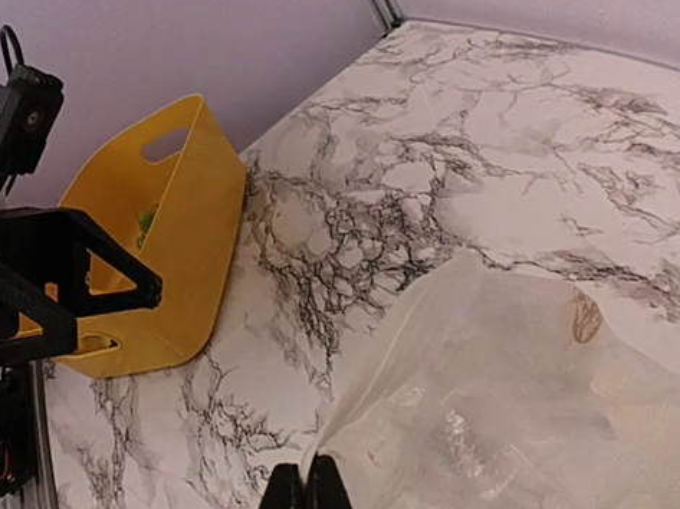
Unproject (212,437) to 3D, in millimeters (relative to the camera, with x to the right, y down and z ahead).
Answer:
(-97, 144, 360)

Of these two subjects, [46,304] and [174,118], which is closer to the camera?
[46,304]

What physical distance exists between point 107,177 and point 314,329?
0.382 meters

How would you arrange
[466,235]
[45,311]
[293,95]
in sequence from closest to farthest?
[45,311]
[466,235]
[293,95]

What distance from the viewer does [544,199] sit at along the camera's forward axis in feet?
1.199

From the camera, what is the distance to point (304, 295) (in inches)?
16.43

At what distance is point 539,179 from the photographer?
38.0 centimetres

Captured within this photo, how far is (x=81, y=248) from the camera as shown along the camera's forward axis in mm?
260

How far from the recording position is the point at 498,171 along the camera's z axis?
0.407 meters

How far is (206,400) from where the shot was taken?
1.277ft

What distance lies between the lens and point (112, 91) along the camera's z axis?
583 millimetres

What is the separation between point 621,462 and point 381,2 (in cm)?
71.5

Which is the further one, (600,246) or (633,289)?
(600,246)

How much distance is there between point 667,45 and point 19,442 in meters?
0.792

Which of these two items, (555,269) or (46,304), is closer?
(46,304)

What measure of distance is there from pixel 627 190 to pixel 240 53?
542 millimetres

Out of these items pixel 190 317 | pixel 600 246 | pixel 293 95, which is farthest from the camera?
pixel 293 95

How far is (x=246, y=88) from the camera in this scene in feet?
2.252

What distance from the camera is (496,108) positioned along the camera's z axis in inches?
18.08

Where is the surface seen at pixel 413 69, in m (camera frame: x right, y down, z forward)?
(0.094, -0.226, 0.579)

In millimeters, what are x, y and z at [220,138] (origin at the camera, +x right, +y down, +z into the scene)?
(-129, -126, 519)

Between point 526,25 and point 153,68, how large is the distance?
0.487m

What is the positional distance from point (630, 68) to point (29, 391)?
2.468 ft
